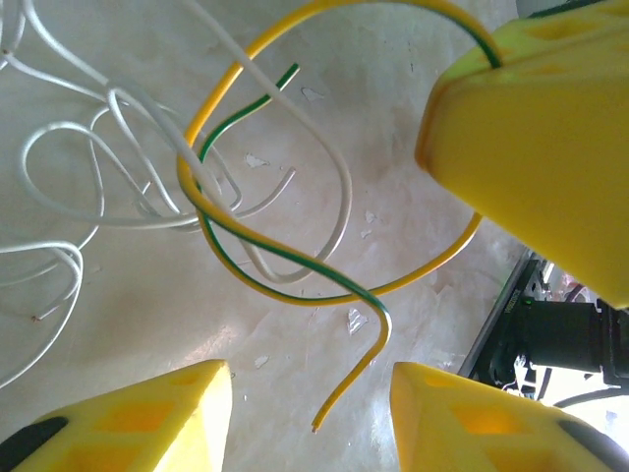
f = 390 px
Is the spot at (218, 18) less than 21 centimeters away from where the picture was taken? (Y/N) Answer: Y
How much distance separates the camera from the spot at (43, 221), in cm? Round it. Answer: around 10 centimeters
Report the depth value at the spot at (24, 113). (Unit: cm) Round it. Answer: around 10 centimeters
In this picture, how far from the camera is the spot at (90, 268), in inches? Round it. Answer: around 4 inches
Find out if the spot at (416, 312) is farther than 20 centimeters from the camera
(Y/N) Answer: Y
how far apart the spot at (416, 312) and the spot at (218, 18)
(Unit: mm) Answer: around 194 millimeters
